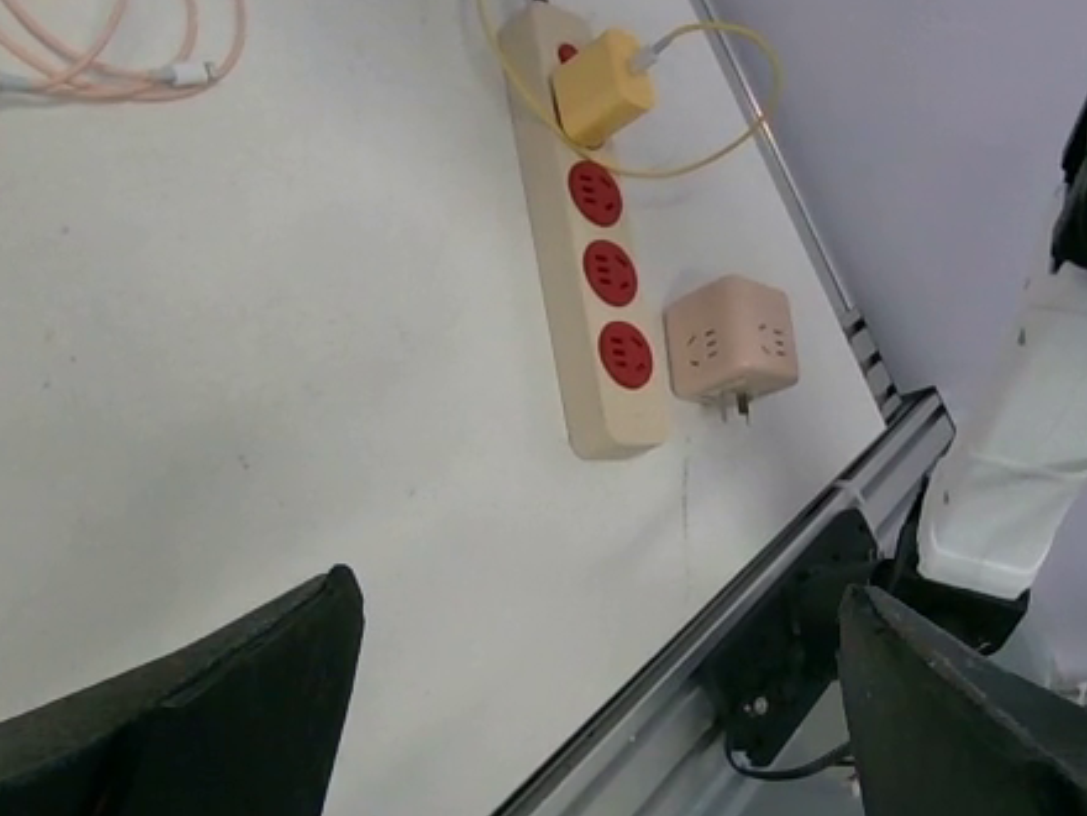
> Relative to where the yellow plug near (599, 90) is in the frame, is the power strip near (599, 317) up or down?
down
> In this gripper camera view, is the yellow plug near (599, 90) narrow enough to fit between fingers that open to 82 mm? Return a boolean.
True
